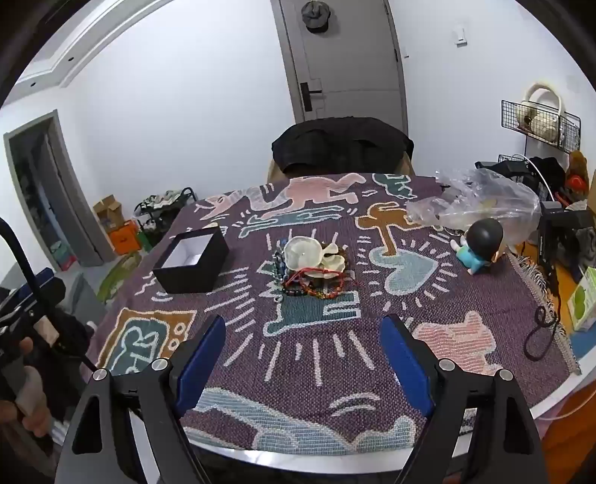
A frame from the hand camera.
What's the depth of the surface at (283,399) in this frame? I need it in cm. Tell me briefly. Answer: I'd say 20.2 centimeters.
Could you check if the surface at (114,278) is closer to the camera than 100 centimeters? True or false? Answer: False
i need the depth for the surface at (337,179)
I need it in cm. Tell me briefly. Answer: I'd say 59.4 centimeters.
